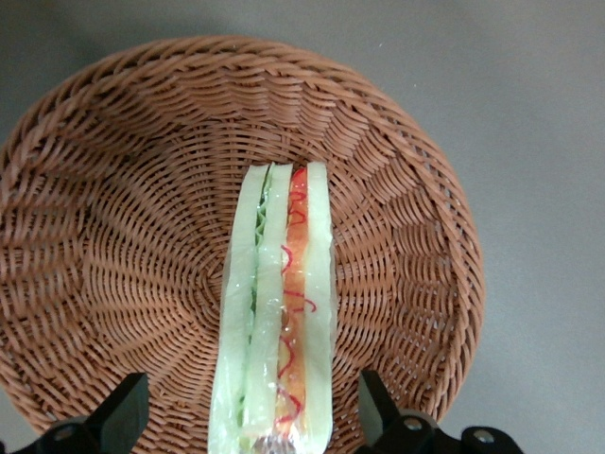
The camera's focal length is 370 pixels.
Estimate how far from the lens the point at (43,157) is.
19.6 cm
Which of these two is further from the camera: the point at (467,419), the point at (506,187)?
The point at (467,419)
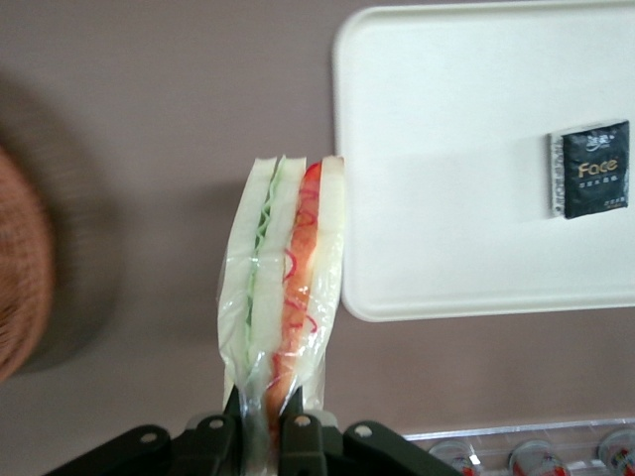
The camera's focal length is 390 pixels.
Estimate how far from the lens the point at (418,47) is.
31.1 cm
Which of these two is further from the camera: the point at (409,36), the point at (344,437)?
The point at (409,36)
